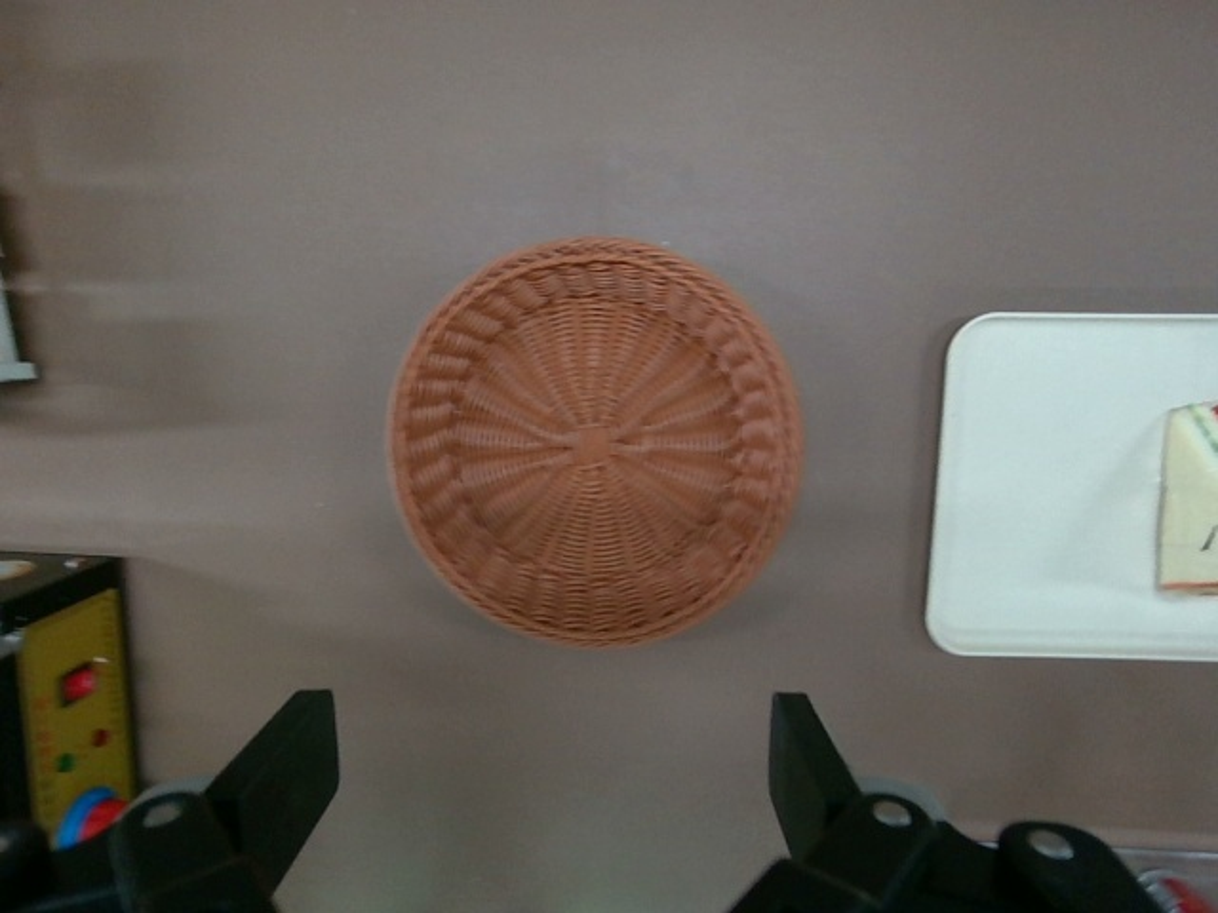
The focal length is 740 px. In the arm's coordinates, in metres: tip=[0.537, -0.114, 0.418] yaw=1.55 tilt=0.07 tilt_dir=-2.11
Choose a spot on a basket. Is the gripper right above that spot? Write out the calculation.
Basket: pixel (594, 442)
Spot straight below the gripper: (628, 465)
Error right in the image: about -0.025 m
Error up in the image: about 0.018 m
Image right, in the arm's axes = (cos(yaw), sin(yaw)) = (cos(1.55), sin(1.55)) = (0.021, 1.000)
Image up, in the arm's axes = (-sin(yaw), cos(yaw)) = (-1.000, 0.021)
Move = error right * image right + error up * image up = -0.025 * (0.021, 1.000) + 0.018 * (-1.000, 0.021) = (-0.019, -0.025) m
New position = tip + move = (0.537, -0.114) + (-0.019, -0.025) = (0.518, -0.139) m
Distance to move = sqrt((-0.019)^2 + (-0.025)^2) = 0.031 m
Lined up (within 0.02 m)? 0.031 >= 0.02, so no
